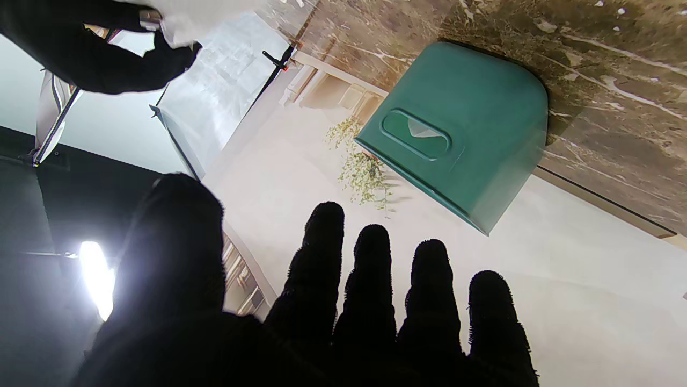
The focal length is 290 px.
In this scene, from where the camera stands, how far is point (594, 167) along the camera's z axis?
367 mm

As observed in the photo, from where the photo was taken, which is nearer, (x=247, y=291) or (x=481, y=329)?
(x=481, y=329)

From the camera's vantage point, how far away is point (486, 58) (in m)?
0.285

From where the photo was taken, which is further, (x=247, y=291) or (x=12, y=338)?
(x=12, y=338)

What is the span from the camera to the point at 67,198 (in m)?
2.864

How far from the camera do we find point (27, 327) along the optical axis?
85.66 inches

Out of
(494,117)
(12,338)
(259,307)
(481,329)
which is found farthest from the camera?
(12,338)

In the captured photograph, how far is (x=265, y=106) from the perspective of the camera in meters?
1.145

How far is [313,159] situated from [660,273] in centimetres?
77.9

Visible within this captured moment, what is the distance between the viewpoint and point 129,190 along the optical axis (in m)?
3.155

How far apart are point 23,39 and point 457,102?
0.359 meters

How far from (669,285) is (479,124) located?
1.419ft

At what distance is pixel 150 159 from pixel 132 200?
1.571 feet

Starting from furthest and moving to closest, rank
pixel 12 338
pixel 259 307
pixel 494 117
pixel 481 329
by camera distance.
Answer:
pixel 12 338, pixel 259 307, pixel 494 117, pixel 481 329

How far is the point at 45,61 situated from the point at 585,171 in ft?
1.949

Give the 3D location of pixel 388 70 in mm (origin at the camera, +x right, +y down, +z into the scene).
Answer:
(77, -239, 550)

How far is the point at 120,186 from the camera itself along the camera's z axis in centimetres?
312.7

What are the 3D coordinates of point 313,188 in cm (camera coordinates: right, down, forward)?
(-10.2, -3.0, 87.5)

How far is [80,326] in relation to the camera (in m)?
2.290

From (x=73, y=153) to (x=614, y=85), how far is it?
4150 mm

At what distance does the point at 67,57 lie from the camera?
0.231 m

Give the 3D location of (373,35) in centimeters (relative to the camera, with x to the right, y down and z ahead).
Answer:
(3.9, -24.7, 44.4)

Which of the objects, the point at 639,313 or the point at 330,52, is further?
the point at 330,52
